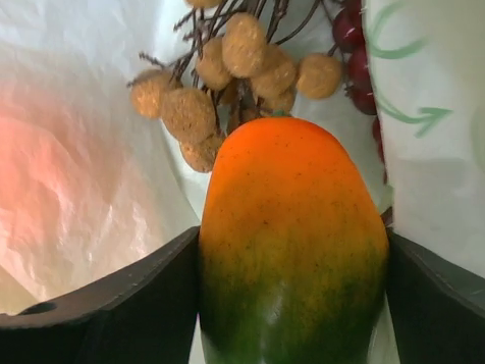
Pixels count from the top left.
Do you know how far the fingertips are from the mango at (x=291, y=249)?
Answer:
~3.6 centimetres.
